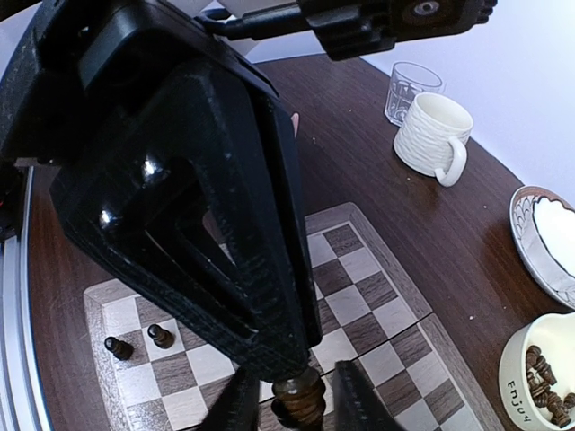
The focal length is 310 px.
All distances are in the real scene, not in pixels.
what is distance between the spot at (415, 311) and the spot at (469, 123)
It comes to 273mm.
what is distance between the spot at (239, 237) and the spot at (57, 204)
It comes to 58mm.
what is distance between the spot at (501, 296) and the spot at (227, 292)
It comes to 335mm.
